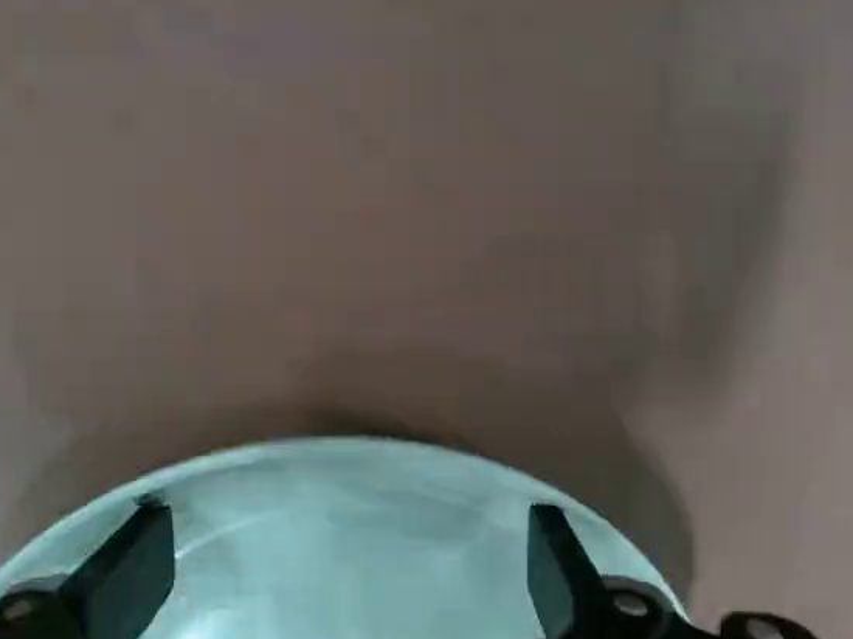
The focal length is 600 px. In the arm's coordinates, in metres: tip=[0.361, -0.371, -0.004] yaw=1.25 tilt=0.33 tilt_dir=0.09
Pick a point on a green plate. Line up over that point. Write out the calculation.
Green plate: pixel (340, 557)
Spot straight below the gripper: (355, 510)
Error right in the picture ≈ -0.004 m
Error up in the picture ≈ -0.009 m
Picture right, in the arm's axes = (cos(yaw), sin(yaw)) = (cos(1.25), sin(1.25)) = (0.315, 0.949)
Picture up, in the arm's axes = (-sin(yaw), cos(yaw)) = (-0.949, 0.315)
Move = error right · picture right + error up · picture up = -0.004 · (0.315, 0.949) + (-0.009) · (-0.949, 0.315) = (0.007, -0.007) m
Target = tip + move = (0.361, -0.371) + (0.007, -0.007) = (0.368, -0.378) m
Distance to move = √(0.007² + (-0.007)²) = 0.010 m
Already lined up (within 0.02 m)? 0.010 < 0.02, so yes
